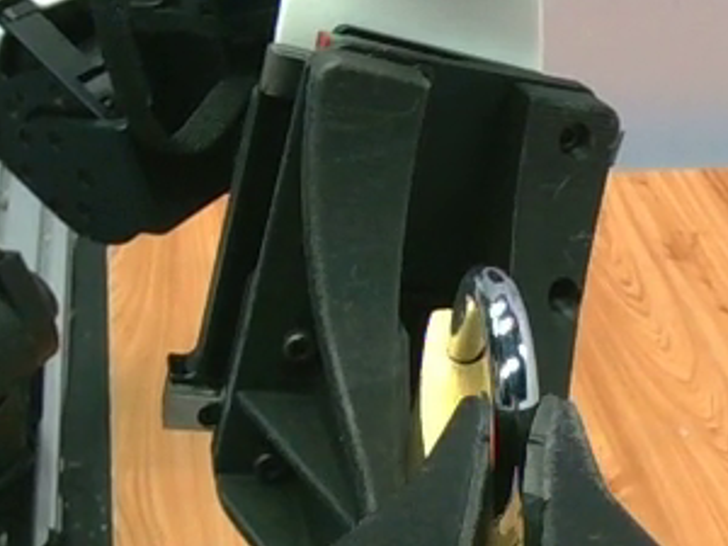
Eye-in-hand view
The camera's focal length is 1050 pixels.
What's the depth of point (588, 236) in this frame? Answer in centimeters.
Approximately 20.6 cm.

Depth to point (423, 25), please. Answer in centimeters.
Approximately 21.0 cm.

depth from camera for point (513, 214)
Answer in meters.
Approximately 0.201 m.

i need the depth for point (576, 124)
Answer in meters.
Approximately 0.205 m.

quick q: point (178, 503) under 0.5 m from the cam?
No.

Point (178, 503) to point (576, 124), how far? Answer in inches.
Approximately 17.9 in.

